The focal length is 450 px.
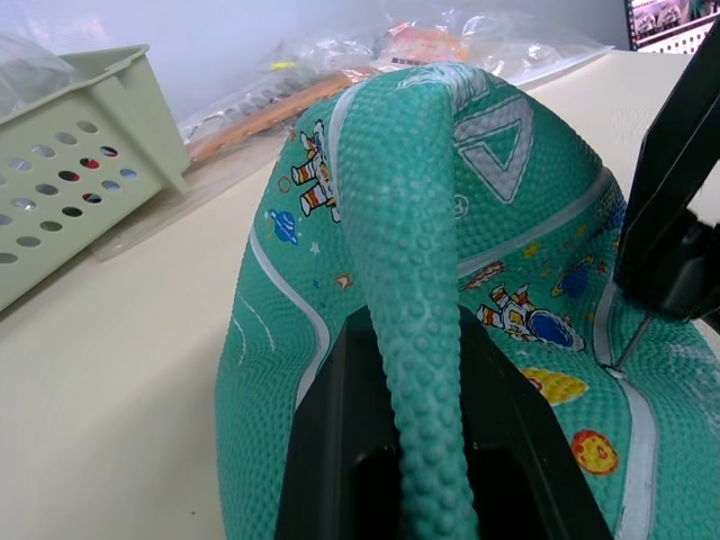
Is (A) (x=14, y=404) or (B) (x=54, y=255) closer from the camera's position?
(A) (x=14, y=404)

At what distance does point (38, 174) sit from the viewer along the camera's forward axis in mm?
299

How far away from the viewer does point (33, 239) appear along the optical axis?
303 millimetres

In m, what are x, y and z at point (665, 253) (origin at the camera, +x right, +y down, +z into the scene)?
(0.075, -0.004, 0.108)

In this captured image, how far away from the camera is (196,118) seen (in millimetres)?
530

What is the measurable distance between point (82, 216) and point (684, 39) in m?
0.966

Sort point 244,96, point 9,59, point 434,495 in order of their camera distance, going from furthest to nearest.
point 244,96, point 9,59, point 434,495

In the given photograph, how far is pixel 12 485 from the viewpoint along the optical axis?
20.7 centimetres

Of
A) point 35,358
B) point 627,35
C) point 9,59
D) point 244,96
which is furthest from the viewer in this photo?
point 627,35

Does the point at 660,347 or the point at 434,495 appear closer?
the point at 434,495

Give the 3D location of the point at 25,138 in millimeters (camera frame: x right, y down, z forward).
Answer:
(-224, -88, 289)

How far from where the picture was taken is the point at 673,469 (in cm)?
8.6

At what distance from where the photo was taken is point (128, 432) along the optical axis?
0.720 feet

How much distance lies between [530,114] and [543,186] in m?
0.019

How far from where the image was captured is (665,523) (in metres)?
0.077

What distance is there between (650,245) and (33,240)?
1.176 feet

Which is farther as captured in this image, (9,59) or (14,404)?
(9,59)

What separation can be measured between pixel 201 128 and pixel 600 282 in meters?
0.483

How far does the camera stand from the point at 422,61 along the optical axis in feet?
1.748

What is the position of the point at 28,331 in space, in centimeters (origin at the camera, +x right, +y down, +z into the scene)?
(-22.7, 4.1, 29.7)

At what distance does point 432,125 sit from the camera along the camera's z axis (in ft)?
0.231

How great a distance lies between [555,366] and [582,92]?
436 millimetres

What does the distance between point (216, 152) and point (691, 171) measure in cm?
43.4
